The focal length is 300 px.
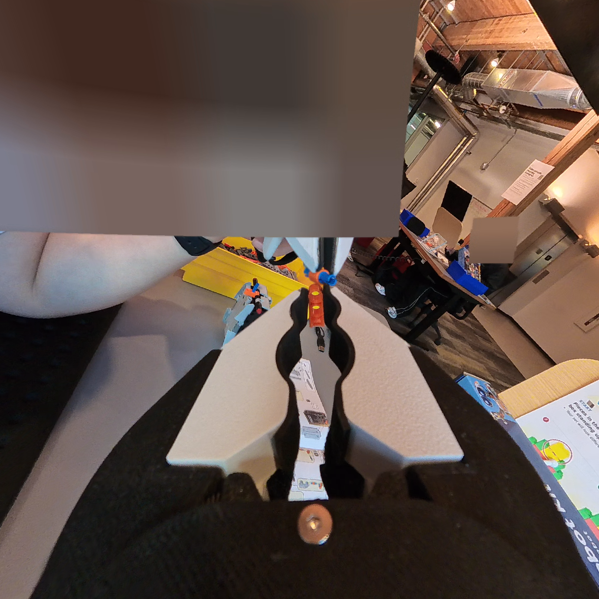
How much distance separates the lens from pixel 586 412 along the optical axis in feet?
1.163

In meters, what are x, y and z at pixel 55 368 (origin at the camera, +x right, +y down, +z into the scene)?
(-0.252, 0.074, 0.328)

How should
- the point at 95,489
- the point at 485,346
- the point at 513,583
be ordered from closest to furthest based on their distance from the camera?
the point at 513,583 < the point at 95,489 < the point at 485,346

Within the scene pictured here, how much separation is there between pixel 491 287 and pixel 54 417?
10.021 feet

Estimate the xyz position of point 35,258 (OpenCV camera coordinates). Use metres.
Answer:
(-0.264, -0.039, 0.327)

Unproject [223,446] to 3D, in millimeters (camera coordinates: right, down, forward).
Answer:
(-16, 33, 66)

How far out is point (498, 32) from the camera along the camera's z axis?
4.400m

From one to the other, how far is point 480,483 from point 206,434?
0.195ft

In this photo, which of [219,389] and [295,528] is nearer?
[295,528]

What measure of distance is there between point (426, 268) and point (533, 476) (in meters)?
2.584

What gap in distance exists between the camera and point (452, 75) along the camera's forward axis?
2.705 meters

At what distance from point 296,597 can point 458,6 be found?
7.471 metres

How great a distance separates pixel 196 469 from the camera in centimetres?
6.2

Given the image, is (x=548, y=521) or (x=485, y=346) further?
(x=485, y=346)

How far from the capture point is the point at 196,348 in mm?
471

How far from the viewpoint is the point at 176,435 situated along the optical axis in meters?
0.070

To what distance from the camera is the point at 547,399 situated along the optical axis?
389 millimetres

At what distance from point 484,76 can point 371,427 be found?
6515 mm

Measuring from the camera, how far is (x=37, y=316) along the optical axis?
351mm

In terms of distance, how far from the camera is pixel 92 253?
1.073 ft

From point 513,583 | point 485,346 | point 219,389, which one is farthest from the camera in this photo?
point 485,346

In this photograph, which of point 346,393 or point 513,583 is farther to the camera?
point 346,393

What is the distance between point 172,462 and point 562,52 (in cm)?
362.4
